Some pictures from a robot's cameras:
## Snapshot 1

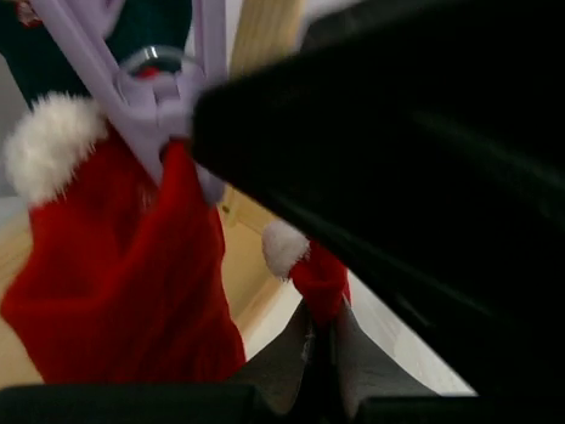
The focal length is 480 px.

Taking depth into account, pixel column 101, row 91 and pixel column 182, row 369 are 0.070 m apart.
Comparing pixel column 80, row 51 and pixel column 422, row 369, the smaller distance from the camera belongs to pixel column 80, row 51.
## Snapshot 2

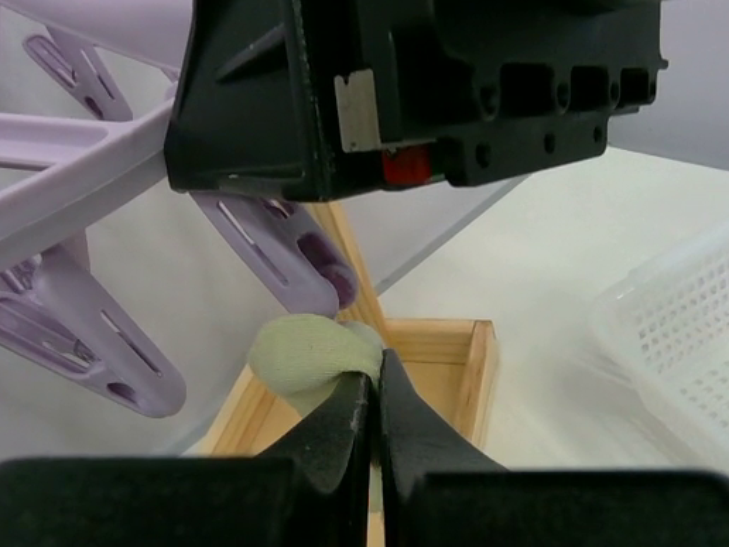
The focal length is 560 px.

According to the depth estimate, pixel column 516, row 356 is 0.523 m from the camera.
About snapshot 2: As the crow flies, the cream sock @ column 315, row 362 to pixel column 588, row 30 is 0.088 m.
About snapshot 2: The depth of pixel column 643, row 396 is 0.430 m.
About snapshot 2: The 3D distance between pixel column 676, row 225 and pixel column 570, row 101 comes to 0.587 m.
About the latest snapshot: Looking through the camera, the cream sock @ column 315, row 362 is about 0.133 m away.
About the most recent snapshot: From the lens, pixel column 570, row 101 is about 0.094 m away.
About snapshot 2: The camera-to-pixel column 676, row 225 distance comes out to 0.595 m.
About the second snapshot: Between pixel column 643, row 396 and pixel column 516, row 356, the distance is 0.122 m.
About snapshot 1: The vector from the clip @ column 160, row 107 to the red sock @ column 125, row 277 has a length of 0.035 m.
